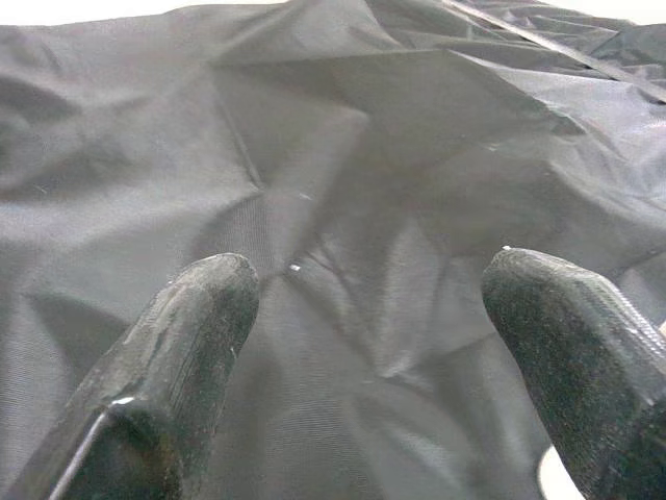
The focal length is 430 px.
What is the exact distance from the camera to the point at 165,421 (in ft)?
0.189

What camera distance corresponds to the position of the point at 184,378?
63 mm

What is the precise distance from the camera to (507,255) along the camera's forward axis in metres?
0.095

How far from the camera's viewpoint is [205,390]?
69 millimetres

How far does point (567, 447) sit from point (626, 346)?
0.021 meters

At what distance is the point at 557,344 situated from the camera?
0.243 ft

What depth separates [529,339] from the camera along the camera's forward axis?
0.083 meters

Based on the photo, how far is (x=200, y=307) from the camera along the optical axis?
73mm

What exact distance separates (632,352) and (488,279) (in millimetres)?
42

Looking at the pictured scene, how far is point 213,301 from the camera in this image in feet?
0.253

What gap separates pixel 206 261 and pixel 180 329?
2.6cm

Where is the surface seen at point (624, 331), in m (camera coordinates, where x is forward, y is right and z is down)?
(0.063, 0.042, 0.012)

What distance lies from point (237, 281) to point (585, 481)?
0.070 m

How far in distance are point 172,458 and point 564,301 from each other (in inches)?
2.64

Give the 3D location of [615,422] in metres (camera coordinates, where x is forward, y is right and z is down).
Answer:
(0.061, 0.039, 0.025)

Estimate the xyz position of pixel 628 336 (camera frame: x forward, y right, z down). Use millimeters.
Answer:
(63, 42, 13)

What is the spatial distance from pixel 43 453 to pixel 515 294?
0.084 metres

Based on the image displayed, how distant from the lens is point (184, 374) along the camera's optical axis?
0.063 meters
